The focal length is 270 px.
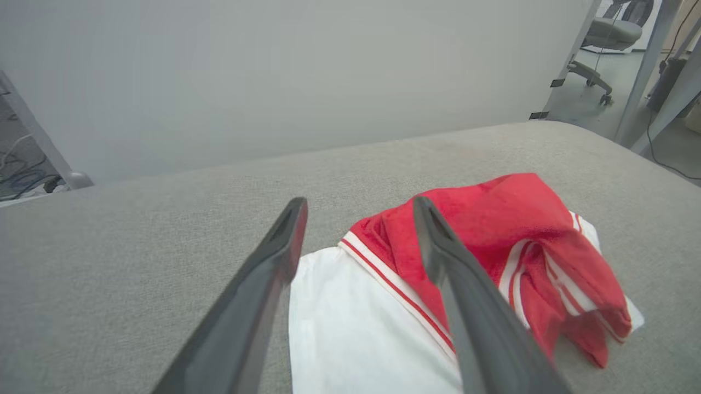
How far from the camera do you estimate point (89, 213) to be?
0.295m

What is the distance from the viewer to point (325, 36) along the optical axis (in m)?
0.495

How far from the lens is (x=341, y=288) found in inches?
8.73

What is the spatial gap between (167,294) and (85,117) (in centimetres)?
50.1

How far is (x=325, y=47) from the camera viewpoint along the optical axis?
1.664ft

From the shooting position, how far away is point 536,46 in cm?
60.9

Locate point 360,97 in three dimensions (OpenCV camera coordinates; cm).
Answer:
(2.5, -19.9, 58.4)

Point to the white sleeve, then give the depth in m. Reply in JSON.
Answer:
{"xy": [350, 323], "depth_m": 0.202}

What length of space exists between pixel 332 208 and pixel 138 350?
0.660 ft

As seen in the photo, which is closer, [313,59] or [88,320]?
[88,320]

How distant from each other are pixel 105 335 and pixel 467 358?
256 millimetres

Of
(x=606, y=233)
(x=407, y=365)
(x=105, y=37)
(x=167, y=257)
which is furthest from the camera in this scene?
(x=105, y=37)

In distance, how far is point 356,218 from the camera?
0.289 metres

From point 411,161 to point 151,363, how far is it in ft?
1.151

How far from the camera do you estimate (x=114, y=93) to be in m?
0.476

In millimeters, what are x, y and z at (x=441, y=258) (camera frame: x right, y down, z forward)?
(27, 20, 77)

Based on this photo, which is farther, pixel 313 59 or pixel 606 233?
pixel 313 59

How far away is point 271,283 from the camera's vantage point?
0.236 ft
